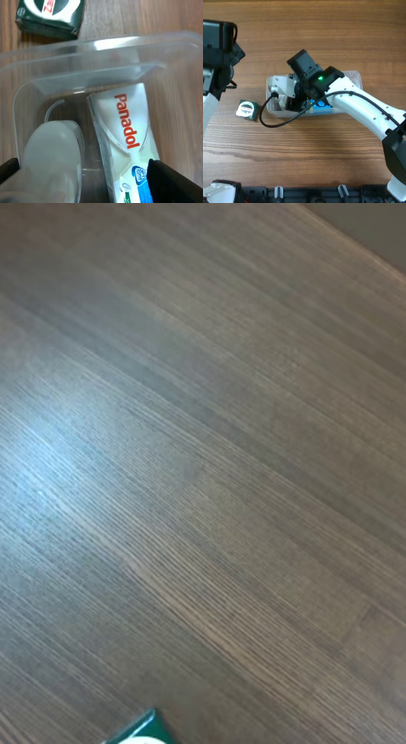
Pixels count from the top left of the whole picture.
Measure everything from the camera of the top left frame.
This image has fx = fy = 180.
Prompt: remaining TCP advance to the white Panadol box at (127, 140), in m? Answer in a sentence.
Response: The forward distance from the fingertips along the gripper's axis to the white Panadol box at (127, 140) is 0.059 m.

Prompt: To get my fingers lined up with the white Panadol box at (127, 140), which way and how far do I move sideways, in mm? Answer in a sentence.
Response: The TCP must translate sideways to align with the white Panadol box at (127, 140), by 33 mm to the right.

